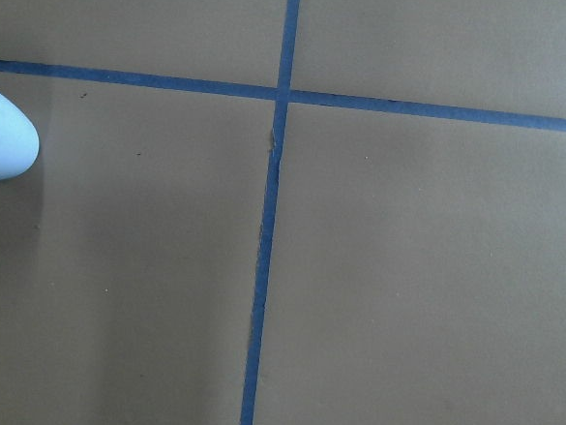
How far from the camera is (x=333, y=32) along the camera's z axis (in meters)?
0.364

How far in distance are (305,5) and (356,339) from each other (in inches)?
10.73

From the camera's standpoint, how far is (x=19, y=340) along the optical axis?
0.355m

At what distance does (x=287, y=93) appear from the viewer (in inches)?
14.26

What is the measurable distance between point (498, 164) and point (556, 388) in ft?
0.614

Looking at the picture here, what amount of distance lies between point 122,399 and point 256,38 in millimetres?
309

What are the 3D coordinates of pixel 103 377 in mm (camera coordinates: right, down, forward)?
(-144, 131, 355)

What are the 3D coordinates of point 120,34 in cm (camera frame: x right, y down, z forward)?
(-13.1, -14.4, 36.2)

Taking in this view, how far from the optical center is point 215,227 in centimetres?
35.9

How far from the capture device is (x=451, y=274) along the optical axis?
0.360m

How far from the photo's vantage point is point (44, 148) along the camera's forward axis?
35.9cm

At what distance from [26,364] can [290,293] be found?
219mm

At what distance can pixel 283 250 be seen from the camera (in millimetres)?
359

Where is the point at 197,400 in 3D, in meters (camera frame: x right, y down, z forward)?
(-0.068, 0.150, 0.355)

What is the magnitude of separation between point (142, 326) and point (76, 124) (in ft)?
0.561

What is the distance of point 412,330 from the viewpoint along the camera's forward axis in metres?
0.359

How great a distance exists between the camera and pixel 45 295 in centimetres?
35.6

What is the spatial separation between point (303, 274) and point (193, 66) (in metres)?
0.190
